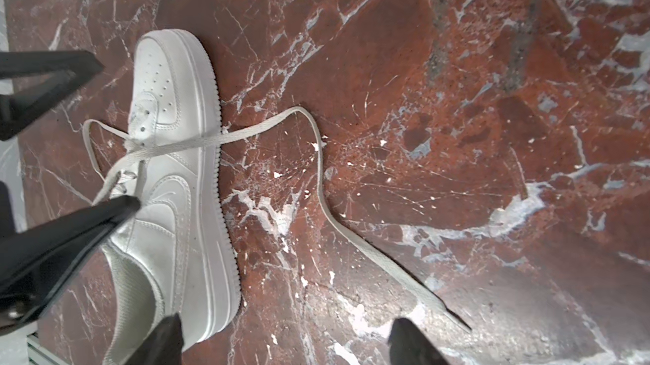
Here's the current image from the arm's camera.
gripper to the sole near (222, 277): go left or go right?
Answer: Left
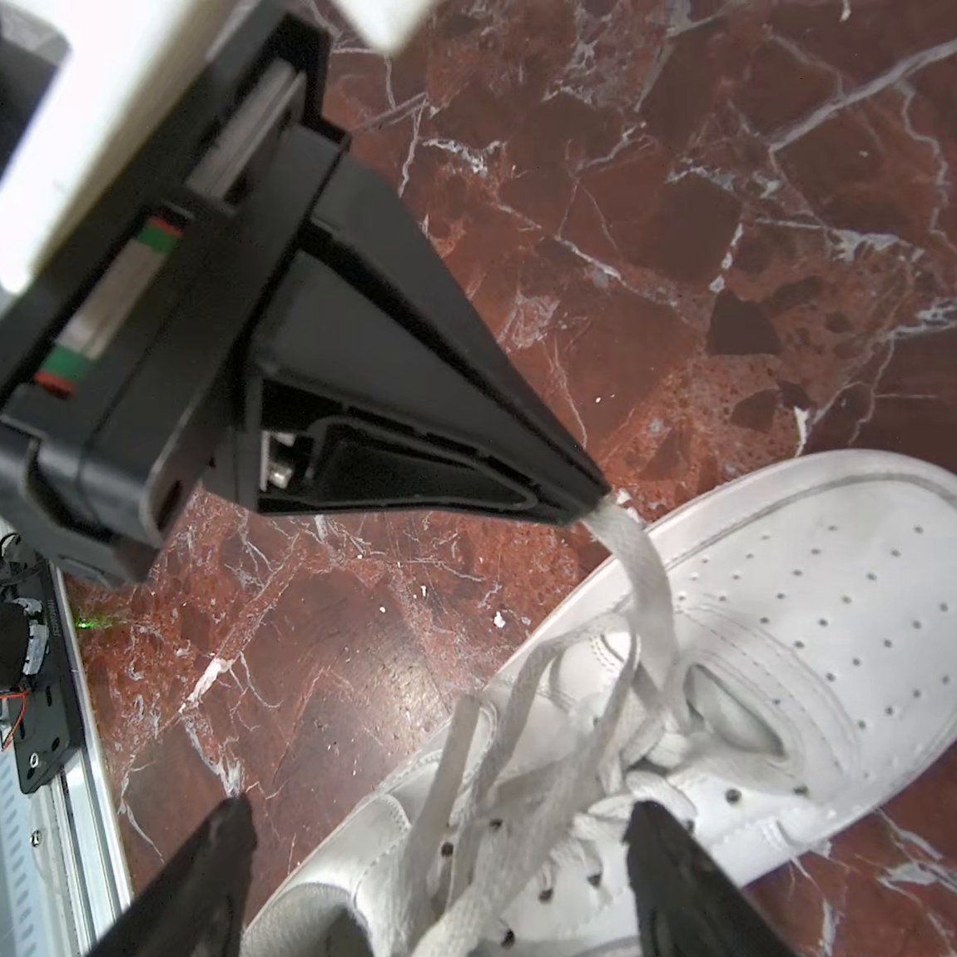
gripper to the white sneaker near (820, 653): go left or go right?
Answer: Right
